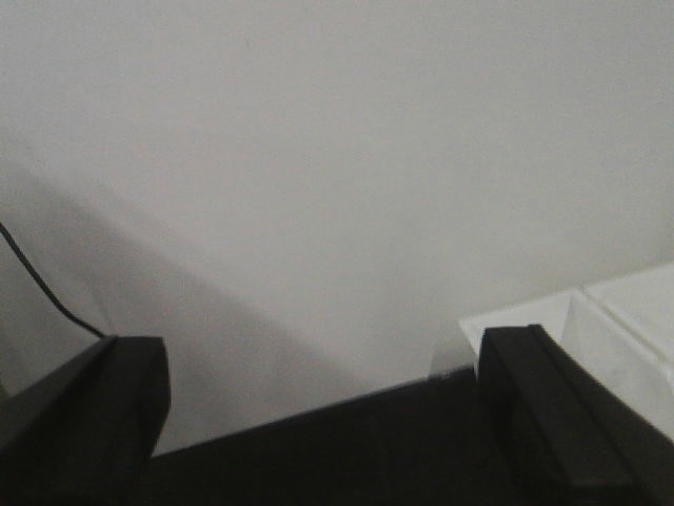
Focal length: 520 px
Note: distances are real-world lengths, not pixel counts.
- measured distance the spot at pixel (399, 318) to the spot at pixel (550, 142): 12.1 inches
- viewer distance to the spot at pixel (633, 209): 27.6 inches
- depth gap the spot at pixel (399, 318) vs the spot at pixel (508, 371): 25.3 inches
- depth at the spot at pixel (290, 469): 26.7 inches
